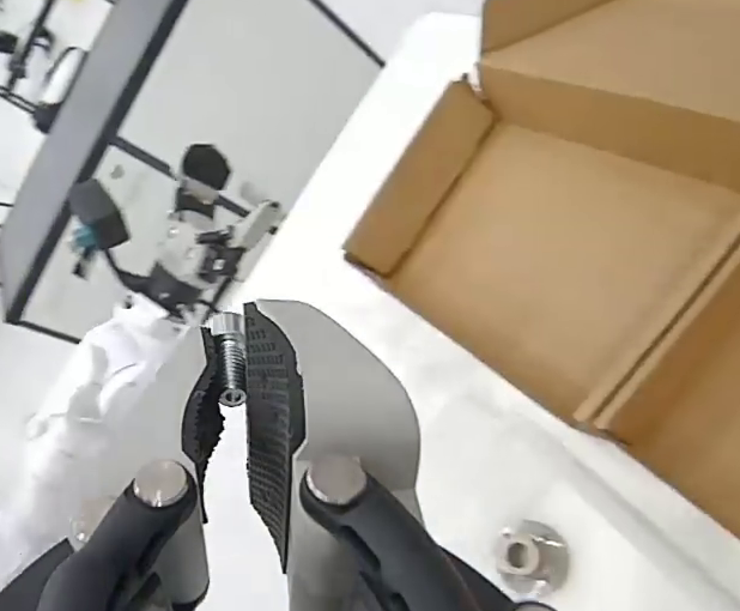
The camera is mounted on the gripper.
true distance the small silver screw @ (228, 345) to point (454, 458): 440 mm
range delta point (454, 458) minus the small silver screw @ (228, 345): 407 mm
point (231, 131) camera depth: 942 mm
